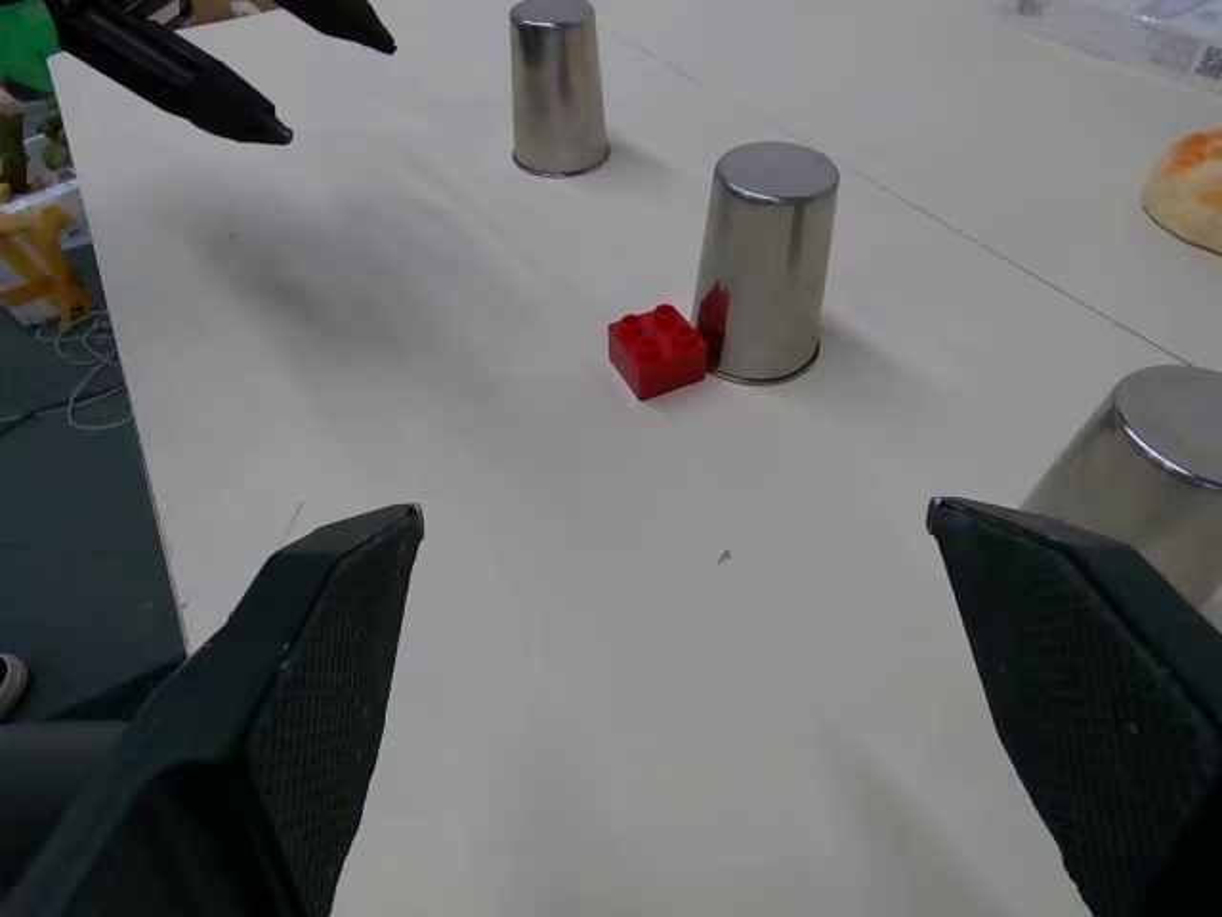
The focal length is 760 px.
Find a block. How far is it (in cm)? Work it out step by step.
Location: (657, 352)
Opposite edges: (614, 366), (700, 335)
Size in the image = sqrt((700 - 614)^2 + (366 - 335)^2) = 91 px
Physical size: about 3.8 cm
Distance = focal length * physical size / size in the image = 760 * 3.8 / 91 = 31.7 cm
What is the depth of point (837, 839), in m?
0.181
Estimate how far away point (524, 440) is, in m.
0.292
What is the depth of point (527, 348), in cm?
32.9
